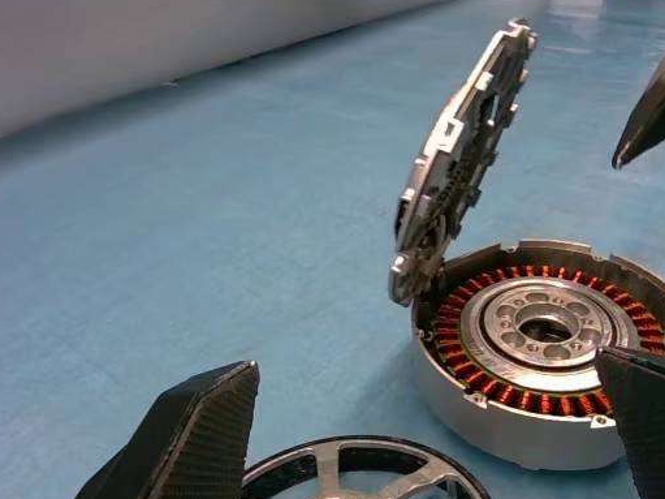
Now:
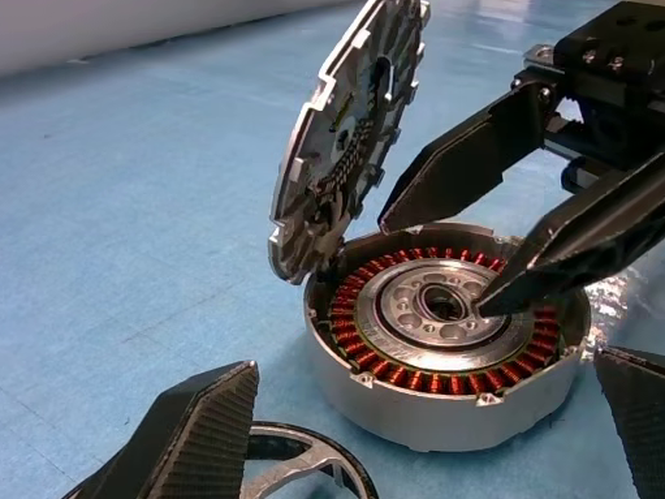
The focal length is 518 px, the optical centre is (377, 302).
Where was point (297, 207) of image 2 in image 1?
[416, 238]
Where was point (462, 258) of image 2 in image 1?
[560, 276]
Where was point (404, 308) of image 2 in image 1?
[506, 326]
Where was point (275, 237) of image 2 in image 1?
[397, 267]
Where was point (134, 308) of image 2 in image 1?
[244, 322]
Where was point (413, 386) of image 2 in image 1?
[523, 406]
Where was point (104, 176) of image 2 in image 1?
[203, 195]
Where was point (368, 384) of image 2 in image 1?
[482, 405]
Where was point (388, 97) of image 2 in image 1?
[491, 123]
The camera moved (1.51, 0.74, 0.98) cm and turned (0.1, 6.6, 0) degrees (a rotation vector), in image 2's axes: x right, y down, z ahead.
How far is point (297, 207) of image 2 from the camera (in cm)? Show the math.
In image 1: (416, 238)
Lens distortion: small
Corrected for the turn = (416, 238) rotated by (-0.1, -6.6, 0) degrees = (356, 239)
Parallax in x = 356 - 297 = 59 px
Pixels from centre = 356 - 377 = -21 px
Depth = (focal length × move right - pixels from centre × move ahead) / parallax = (518 × 1.51 - (-21) × 0.98) / 59 = (782.18 - (-20.58)) / 59 = 802.76 / 59 = 13.6 cm
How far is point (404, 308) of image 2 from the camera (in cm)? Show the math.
In image 1: (506, 326)
Lens distortion: small
Corrected for the turn = (506, 326) rotated by (-0.1, -6.6, 0) degrees = (444, 326)
Parallax in x = 444 - 404 = 40 px
Pixels from centre = 444 - 377 = 67 px
Depth = (focal length × move right - pixels from centre × move ahead) / parallax = (518 × 1.51 - 67 × 0.98) / 40 = (782.18 - 65.66) / 40 = 716.52 / 40 = 17.9 cm
